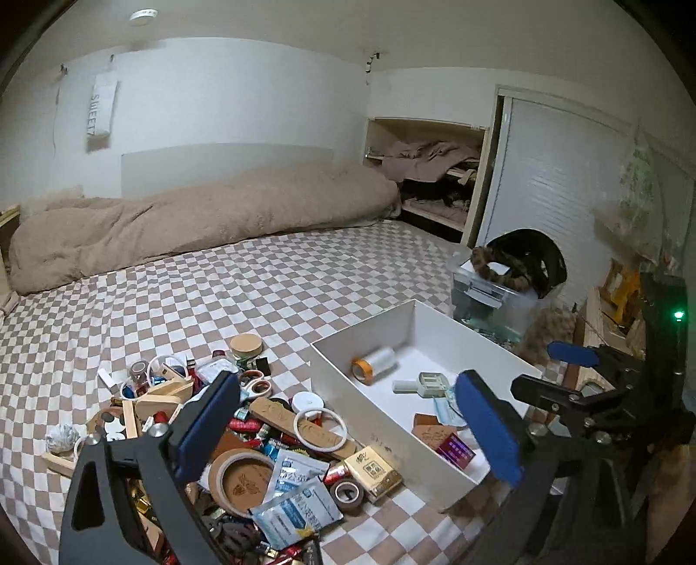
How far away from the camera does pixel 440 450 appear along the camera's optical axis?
308 mm

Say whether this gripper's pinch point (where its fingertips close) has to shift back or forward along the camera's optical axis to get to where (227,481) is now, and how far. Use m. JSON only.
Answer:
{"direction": "forward", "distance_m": 0.109}

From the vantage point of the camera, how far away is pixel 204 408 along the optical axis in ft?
0.267

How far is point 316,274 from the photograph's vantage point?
825 millimetres

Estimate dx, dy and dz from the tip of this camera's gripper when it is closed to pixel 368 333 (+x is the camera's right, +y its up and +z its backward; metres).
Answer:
(0.042, -0.030, -0.348)

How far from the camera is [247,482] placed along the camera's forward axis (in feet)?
0.827

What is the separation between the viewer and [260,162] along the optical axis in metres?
1.154

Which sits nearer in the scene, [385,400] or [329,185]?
[385,400]

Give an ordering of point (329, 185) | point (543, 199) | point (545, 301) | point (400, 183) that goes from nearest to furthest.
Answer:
point (545, 301), point (543, 199), point (329, 185), point (400, 183)

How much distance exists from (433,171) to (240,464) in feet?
4.538

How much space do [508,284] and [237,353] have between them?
1.816 ft

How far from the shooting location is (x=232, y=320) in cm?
58.2

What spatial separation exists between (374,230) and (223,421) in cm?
124.2

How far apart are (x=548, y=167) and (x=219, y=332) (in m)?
1.301

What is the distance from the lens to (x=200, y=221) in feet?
2.835

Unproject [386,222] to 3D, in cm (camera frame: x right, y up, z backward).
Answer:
(22.1, 39.9, -137.5)

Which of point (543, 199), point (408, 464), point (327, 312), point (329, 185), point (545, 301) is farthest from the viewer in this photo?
point (329, 185)

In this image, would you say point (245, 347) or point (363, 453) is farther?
point (245, 347)

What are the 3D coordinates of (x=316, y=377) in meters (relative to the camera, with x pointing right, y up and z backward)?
(-0.044, -0.126, -0.405)

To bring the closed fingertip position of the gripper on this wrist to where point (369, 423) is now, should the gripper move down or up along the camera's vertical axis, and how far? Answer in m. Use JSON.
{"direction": "down", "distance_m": 0.131}

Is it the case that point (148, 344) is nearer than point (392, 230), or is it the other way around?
point (148, 344)

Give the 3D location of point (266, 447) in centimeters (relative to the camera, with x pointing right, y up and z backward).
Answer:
(-11.0, -20.9, -32.1)

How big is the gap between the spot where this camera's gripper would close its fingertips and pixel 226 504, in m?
0.253

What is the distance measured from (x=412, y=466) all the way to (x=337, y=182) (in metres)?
1.216

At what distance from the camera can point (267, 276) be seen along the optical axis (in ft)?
2.561

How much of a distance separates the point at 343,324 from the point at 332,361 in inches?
7.68

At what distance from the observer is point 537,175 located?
2.696 ft
